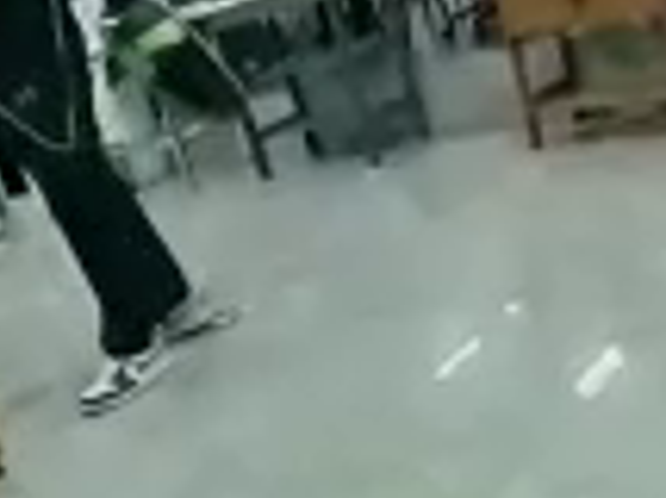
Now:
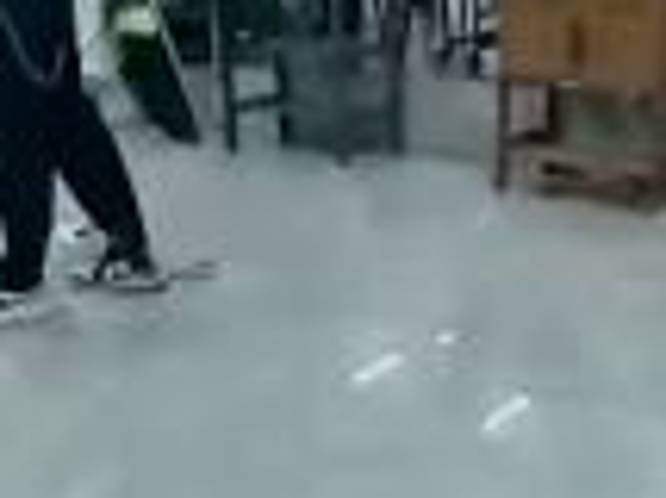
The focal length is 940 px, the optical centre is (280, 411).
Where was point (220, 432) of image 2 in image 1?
[324, 445]
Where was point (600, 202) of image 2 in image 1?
[639, 135]
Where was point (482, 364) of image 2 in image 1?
[560, 321]
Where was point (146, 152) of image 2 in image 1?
[183, 200]
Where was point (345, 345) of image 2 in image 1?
[423, 335]
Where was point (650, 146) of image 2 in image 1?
out of view
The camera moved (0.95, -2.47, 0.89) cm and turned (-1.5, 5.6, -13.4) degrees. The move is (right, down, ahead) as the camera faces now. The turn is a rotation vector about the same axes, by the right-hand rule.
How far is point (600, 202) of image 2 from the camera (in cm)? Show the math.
Match in image 1: (639, 135)
Lens distortion: too large to triangulate
Depth by eye: about 286.8 cm
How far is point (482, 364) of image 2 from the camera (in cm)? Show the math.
Match in image 1: (560, 321)
Lens distortion: too large to triangulate
Depth by eye: about 186.4 cm
